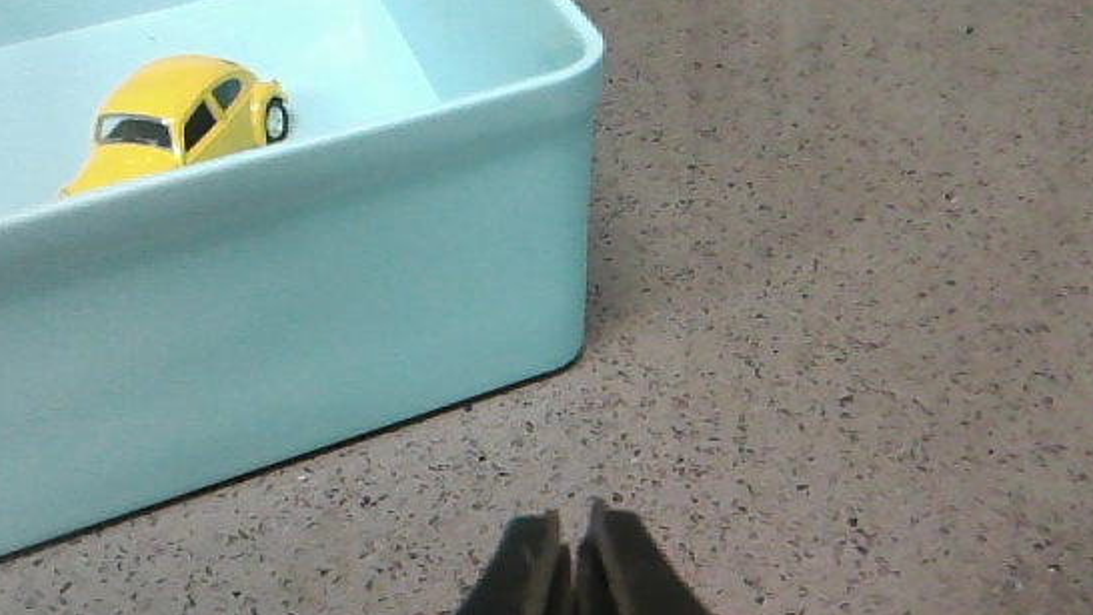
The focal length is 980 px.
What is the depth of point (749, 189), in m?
0.353
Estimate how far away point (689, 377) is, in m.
0.292
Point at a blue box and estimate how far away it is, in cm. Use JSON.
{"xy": [331, 295], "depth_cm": 23.8}
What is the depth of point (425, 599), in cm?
24.7
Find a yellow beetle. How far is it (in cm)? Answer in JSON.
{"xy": [173, 117], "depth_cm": 33.6}
